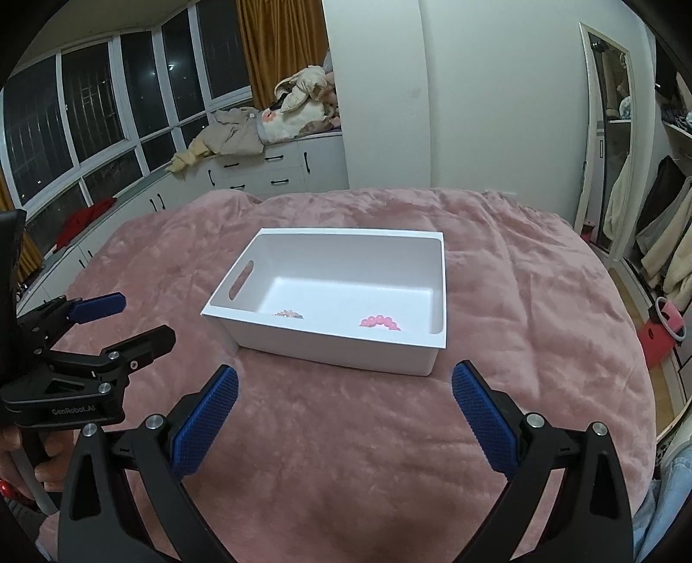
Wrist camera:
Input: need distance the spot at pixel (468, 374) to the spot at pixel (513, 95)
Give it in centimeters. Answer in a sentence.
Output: The actual distance between the spot at pixel (468, 374) and the spot at pixel (513, 95) is close to 127 centimeters.
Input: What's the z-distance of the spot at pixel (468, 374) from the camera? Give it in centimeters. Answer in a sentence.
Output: The distance between the lens and the spot at pixel (468, 374) is 10 centimeters.
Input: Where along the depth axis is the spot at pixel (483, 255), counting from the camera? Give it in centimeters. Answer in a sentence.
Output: In camera coordinates, the spot at pixel (483, 255) has a depth of 42 centimeters.
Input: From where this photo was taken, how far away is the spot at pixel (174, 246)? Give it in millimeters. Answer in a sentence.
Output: The range from the camera to the spot at pixel (174, 246) is 543 millimeters.
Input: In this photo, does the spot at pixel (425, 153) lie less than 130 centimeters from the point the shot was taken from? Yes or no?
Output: yes
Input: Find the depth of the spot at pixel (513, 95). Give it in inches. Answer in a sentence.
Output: The camera is separated from the spot at pixel (513, 95) by 29 inches.
